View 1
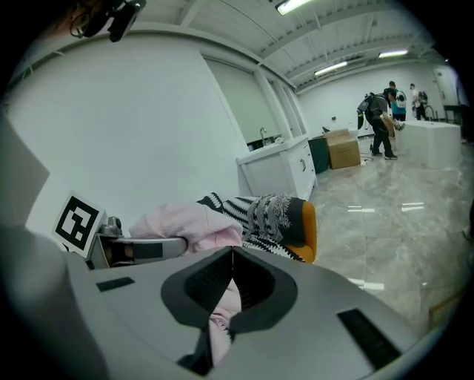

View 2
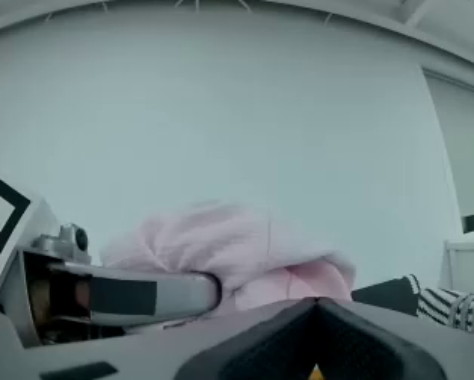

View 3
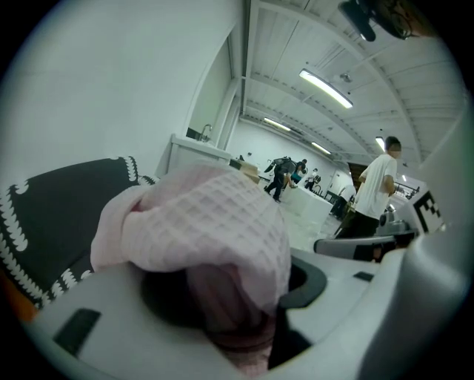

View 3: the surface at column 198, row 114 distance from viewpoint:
135.3 centimetres.
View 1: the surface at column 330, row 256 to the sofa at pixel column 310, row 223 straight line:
51.1 centimetres.
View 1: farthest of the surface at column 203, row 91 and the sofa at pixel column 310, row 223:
The surface at column 203, row 91.
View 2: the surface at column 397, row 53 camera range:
150.2 centimetres.
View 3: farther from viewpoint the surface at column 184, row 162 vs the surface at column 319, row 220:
The surface at column 319, row 220.
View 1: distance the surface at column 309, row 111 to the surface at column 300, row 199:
513.5 centimetres.
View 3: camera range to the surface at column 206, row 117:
166.6 centimetres.
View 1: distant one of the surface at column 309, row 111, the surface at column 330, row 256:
The surface at column 309, row 111.
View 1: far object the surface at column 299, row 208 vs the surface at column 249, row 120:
The surface at column 249, row 120.
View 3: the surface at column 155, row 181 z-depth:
48.1 centimetres.
